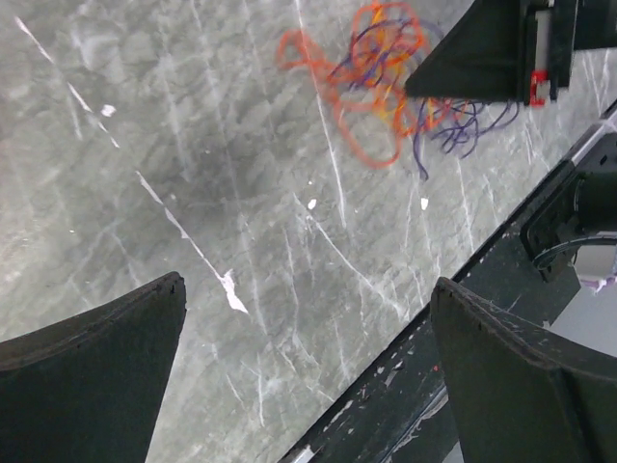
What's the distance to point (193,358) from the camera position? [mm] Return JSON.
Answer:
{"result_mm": 271}
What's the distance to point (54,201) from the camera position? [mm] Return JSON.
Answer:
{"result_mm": 236}
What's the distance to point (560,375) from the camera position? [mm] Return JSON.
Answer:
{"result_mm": 67}
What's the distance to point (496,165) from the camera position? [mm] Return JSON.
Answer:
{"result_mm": 391}
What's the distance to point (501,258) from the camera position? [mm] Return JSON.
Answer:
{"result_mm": 395}
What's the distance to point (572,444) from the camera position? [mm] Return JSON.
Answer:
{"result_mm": 63}
